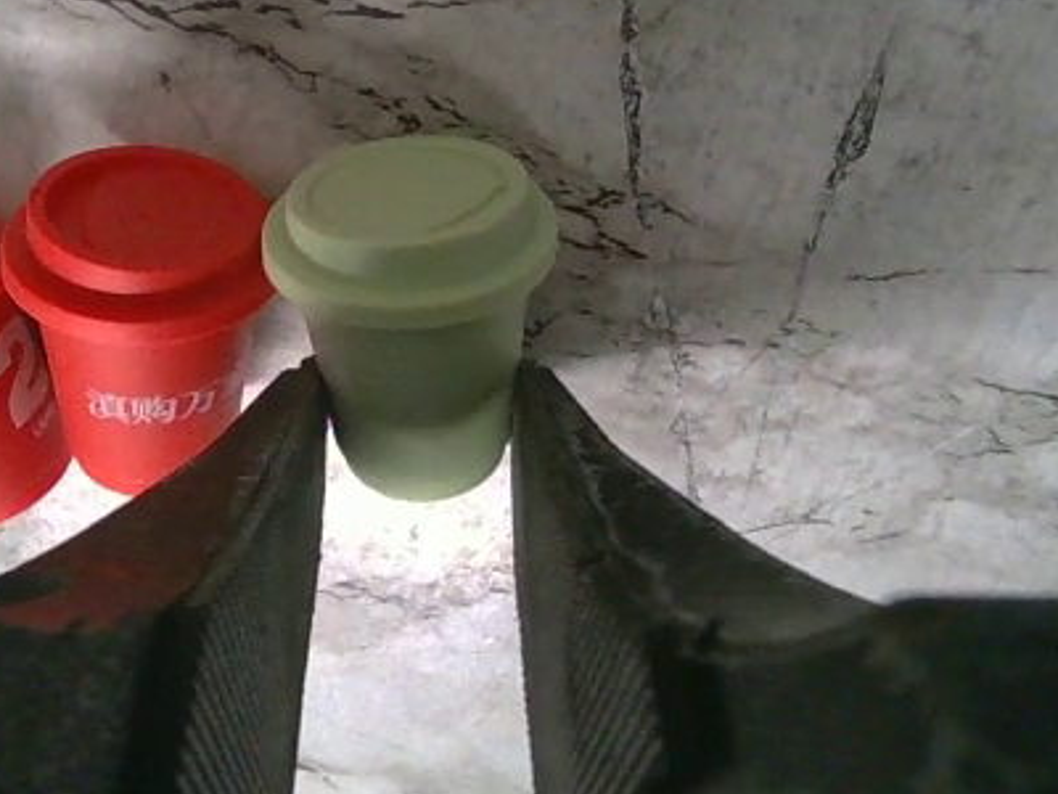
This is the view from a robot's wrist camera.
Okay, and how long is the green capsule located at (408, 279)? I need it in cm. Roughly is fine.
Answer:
5 cm
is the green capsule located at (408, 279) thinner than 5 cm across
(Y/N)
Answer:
Y
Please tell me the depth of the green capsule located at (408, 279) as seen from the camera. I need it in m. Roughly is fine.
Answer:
0.12 m
